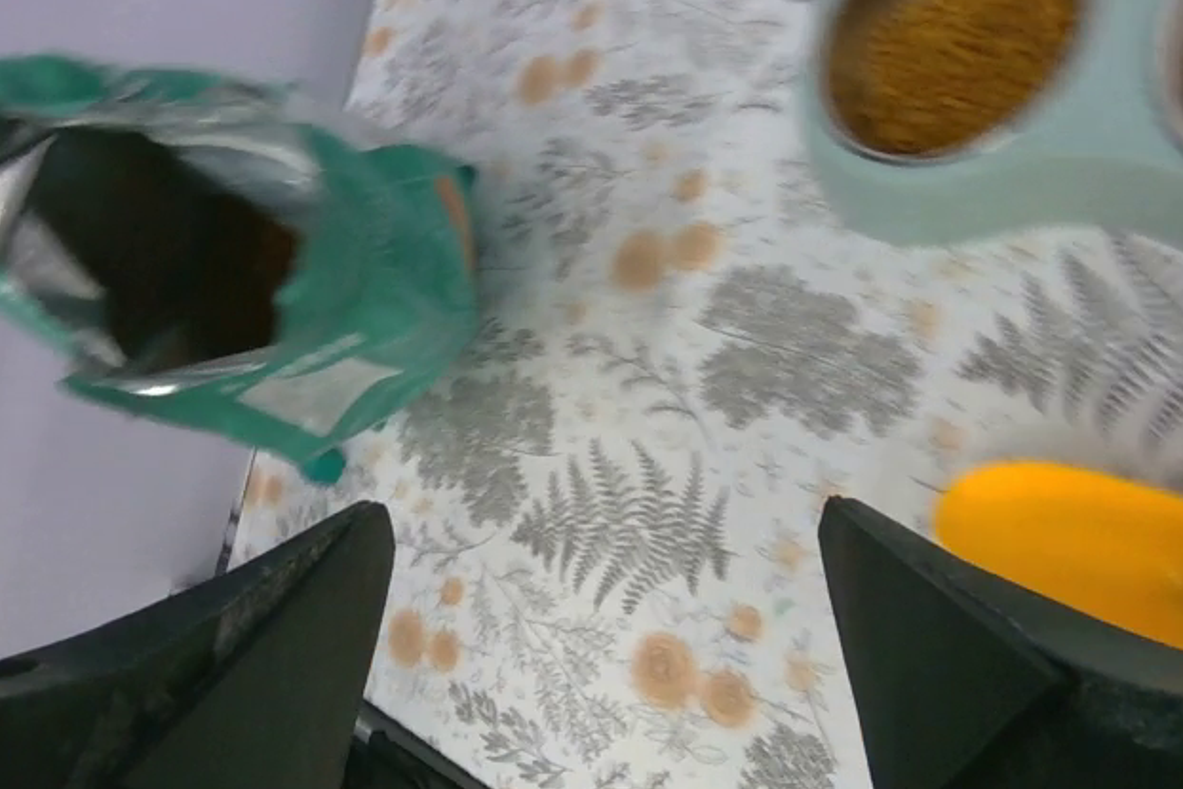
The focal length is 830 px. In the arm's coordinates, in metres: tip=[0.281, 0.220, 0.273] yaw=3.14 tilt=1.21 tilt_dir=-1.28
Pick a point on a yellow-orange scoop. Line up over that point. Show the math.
Yellow-orange scoop: pixel (1157, 559)
Going straight down, the gripper lands at: (990, 571)
Error right in the image ≈ 0.064 m
Error up in the image ≈ 0.000 m
Image right, in the arm's axes = (cos(yaw), sin(yaw)) = (cos(3.14), sin(3.14)) = (-1.000, 0.002)
Image up, in the arm's axes = (-sin(yaw), cos(yaw)) = (-0.002, -1.000)
Move = error right × image right + error up × image up = 0.064 × (-1.000, 0.002) + 0.000 × (-0.002, -1.000) = (-0.064, 0.000) m
Goal = tip + move = (0.281, 0.220) + (-0.064, 0.000) = (0.217, 0.220) m
Distance to move = √((-0.064)² + 0.000²) = 0.064 m
Lined up to begin with (within 0.02 m)? 0.064 ≥ 0.02, so no
